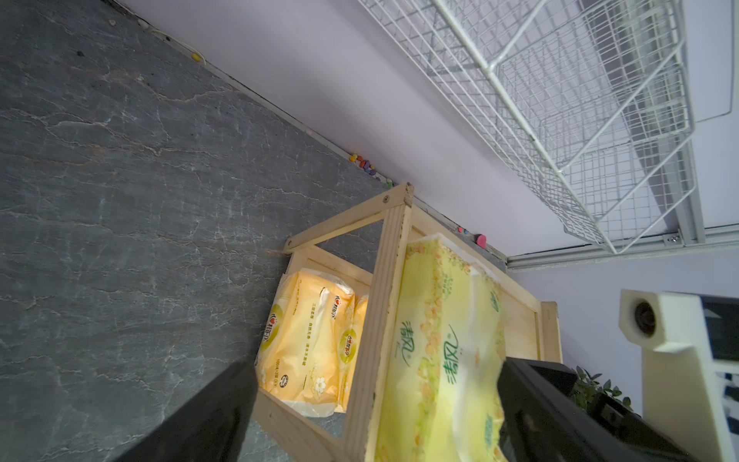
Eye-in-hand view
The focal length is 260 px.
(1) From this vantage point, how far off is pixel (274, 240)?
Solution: 35.5 centimetres
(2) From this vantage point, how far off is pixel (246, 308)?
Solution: 31.6 centimetres
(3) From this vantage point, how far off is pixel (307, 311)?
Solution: 30.6 centimetres
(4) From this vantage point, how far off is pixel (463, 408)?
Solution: 15.8 centimetres
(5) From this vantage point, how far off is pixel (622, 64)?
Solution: 26.7 centimetres
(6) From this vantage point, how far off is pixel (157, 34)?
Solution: 31.9 centimetres
